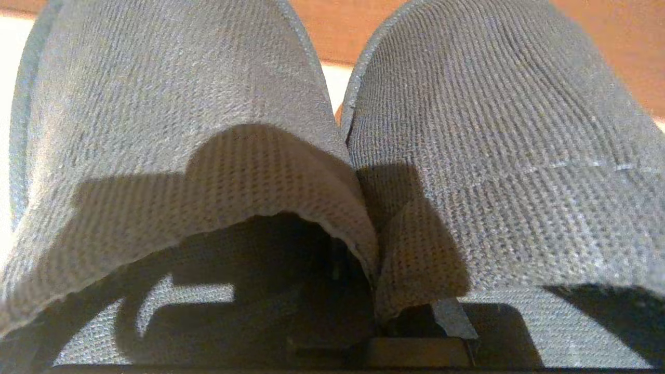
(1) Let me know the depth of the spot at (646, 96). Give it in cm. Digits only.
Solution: 27.3
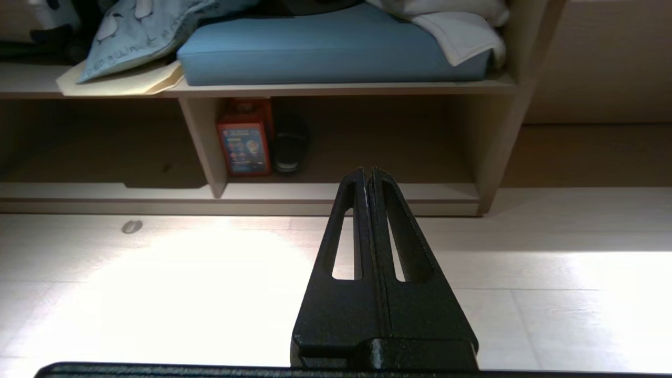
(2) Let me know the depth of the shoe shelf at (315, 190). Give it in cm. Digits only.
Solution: 104.7
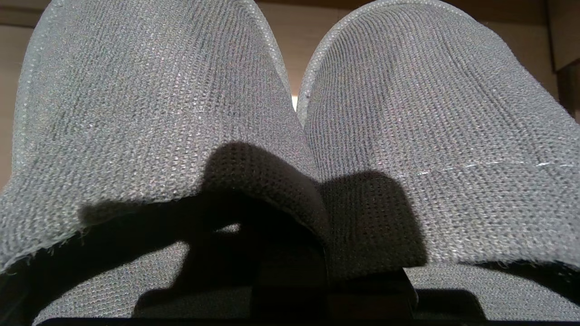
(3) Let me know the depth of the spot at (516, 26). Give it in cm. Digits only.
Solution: 74.0
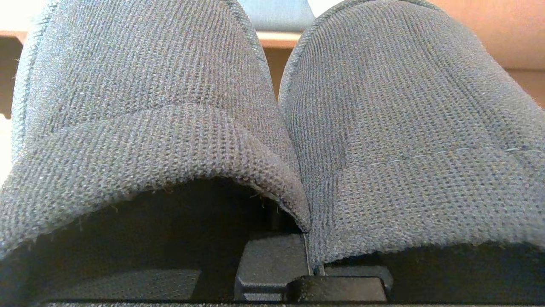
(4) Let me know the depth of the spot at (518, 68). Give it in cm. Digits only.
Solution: 115.2
